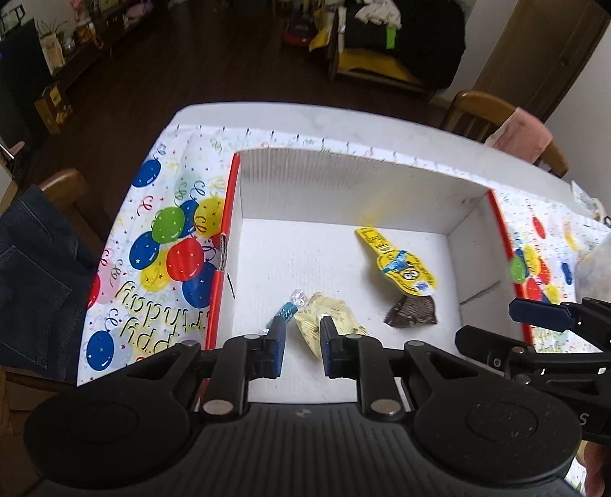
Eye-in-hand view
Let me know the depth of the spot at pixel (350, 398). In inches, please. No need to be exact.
10 inches.
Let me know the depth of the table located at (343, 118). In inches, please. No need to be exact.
18 inches.
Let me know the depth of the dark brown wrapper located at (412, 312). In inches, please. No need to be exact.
11 inches.
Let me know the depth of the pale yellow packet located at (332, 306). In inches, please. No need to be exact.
10 inches.
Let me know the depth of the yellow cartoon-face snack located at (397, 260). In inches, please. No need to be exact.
12 inches.
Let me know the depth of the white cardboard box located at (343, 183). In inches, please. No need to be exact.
11 inches.
